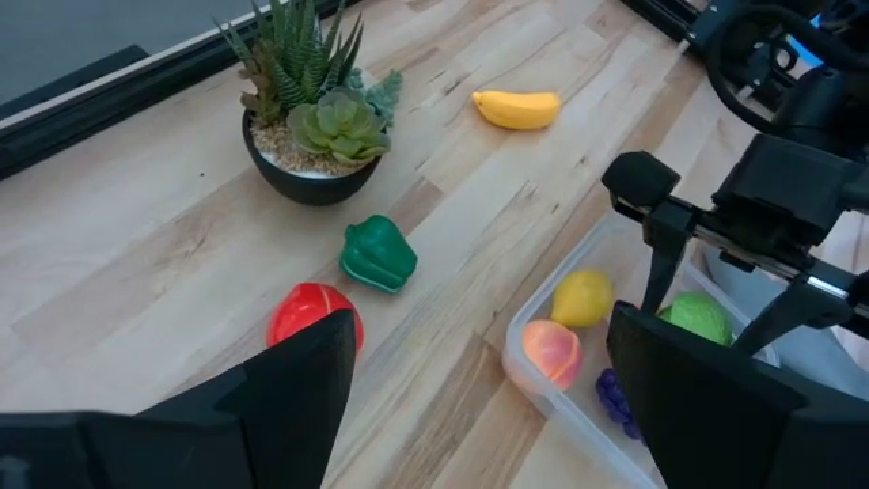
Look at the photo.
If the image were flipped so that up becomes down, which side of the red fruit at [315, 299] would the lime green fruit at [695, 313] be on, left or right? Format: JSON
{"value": "right"}
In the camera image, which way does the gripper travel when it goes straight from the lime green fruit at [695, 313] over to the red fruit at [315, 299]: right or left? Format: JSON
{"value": "left"}
